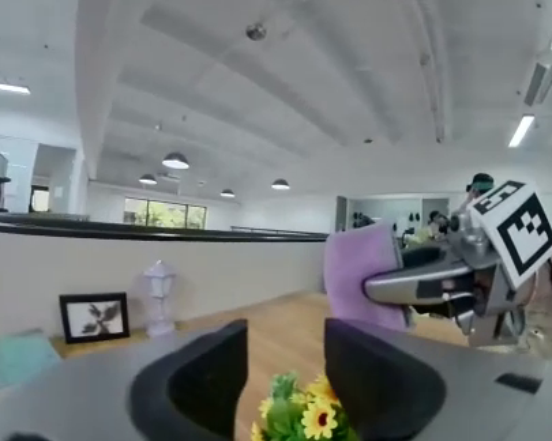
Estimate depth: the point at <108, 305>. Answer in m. 0.371 m
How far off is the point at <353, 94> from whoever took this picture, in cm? 331.1 cm
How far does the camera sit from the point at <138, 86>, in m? 3.031 m
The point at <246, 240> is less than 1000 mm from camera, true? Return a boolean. True
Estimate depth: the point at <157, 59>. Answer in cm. 255.3 cm
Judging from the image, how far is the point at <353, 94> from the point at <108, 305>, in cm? 429.0 cm
